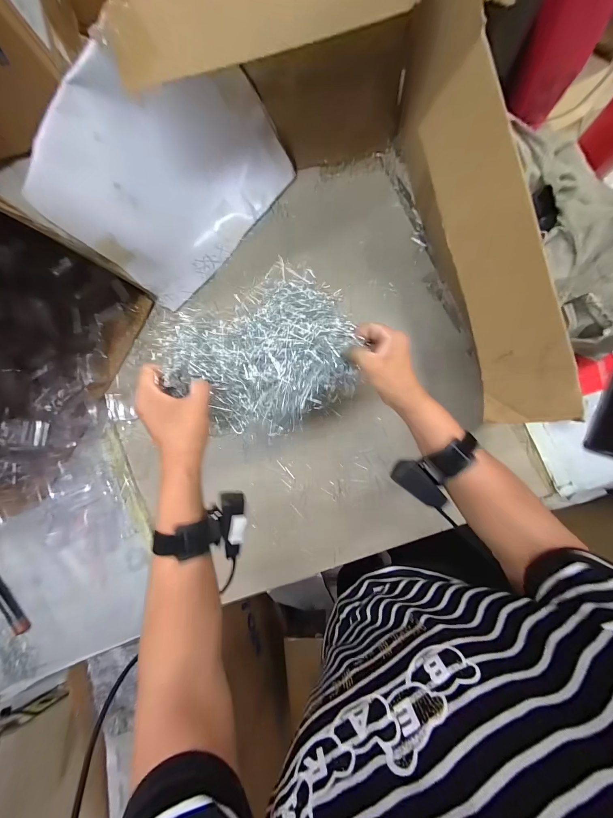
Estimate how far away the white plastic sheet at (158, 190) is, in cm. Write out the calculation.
Edge pixels: (60, 82), (254, 226)
Physical size: about 41.6 cm
Apparent size = sqrt((254 - 60)^2 + (226 - 82)^2) = 242 px
Focal length: about 290 px
Distance = focal length * physical size / apparent size = 290 * 41.6 / 242 = 49.9 cm
